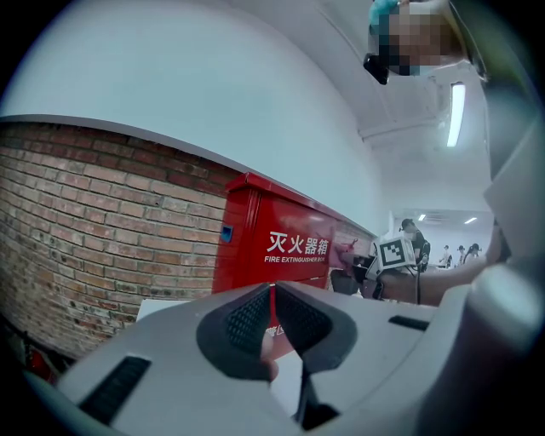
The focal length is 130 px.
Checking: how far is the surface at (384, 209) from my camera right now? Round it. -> ~278cm
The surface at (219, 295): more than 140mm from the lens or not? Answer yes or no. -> No
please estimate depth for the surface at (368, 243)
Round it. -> ~236cm
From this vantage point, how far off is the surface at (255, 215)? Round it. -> ~25cm
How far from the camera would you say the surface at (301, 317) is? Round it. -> ~7cm
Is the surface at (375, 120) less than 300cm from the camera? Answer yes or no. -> Yes
